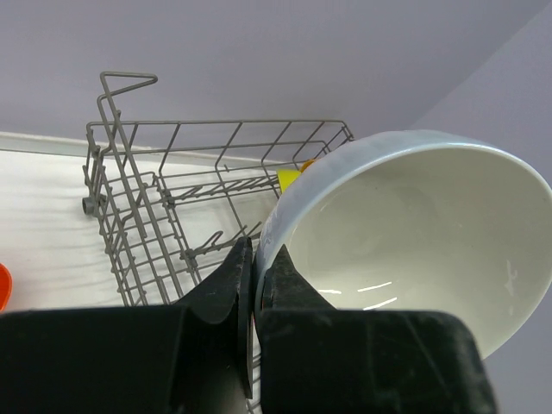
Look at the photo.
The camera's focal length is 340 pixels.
[request] Please tell me the depth of the spot at pixel (99, 201) as seen from the camera. Report lengths in centimeters. Roughly is fine.
[reply] The spot at pixel (99, 201) sits about 50 cm away.
[request] Where along the depth axis is the spot at pixel (252, 102), counting from the camera, in centimeters? Roughly is fine.
[reply] Its depth is about 59 cm.
[request] Check if the spot at pixel (530, 310) is closer to camera than the spot at pixel (203, 244). Answer yes or no.
[reply] yes
[request] Which one is closer up, the spot at pixel (467, 301) or the spot at pixel (13, 304)?
[reply] The spot at pixel (467, 301) is nearer the lens.
